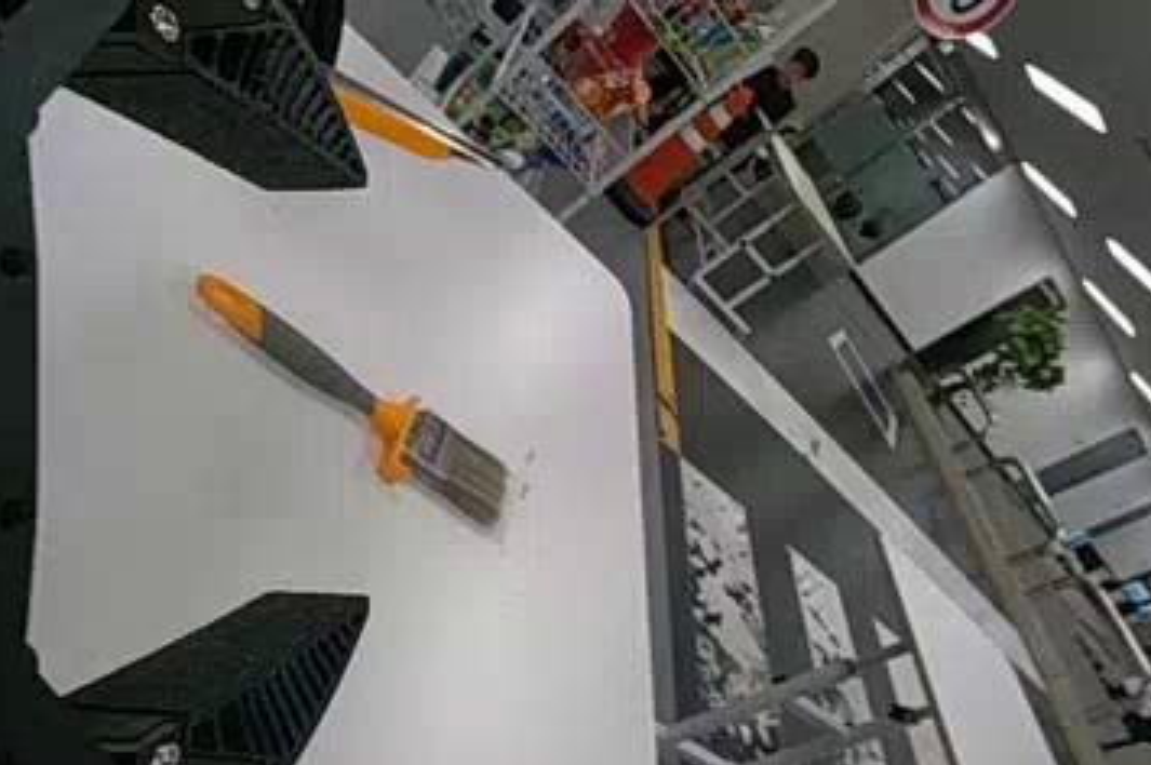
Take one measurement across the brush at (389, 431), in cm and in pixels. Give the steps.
Actual size ≈ 21.7 cm
Opposite edges: (203, 297), (500, 511)
Apparent size = √((500 - 203)² + (511 - 297)²) = 366 px
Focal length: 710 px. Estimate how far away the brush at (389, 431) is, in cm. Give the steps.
Distance = focal length × actual size / apparent size = 710 × 21.7 / 366 = 42.1 cm
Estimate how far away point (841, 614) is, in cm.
298.2
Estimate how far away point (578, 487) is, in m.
0.587
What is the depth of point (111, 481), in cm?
30.6
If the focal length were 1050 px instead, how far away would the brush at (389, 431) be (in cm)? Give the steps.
Distance = focal length × actual size / apparent size = 1050 × 21.7 / 366 = 62.3 cm
